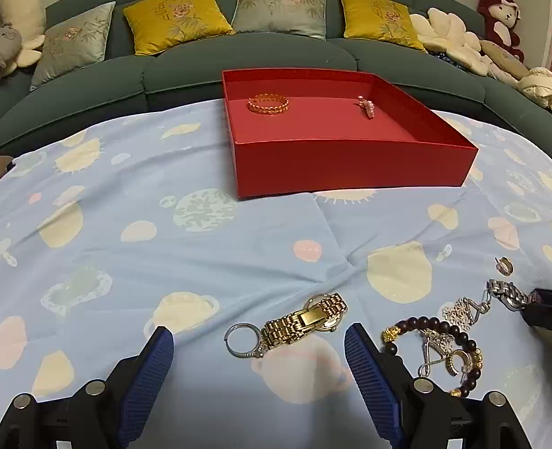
Seen from the camera, which is farther off, the red box at pixel column 349, row 163 or the gold watch at pixel column 304, row 317?
Answer:
red box
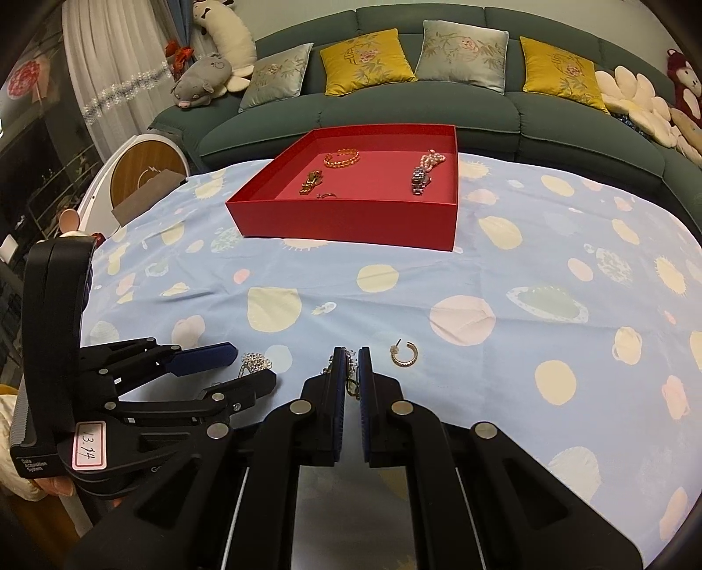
Seen from the camera, which is farther off, the green sofa at pixel column 439, row 108 or point column 170, row 133?
Answer:
point column 170, row 133
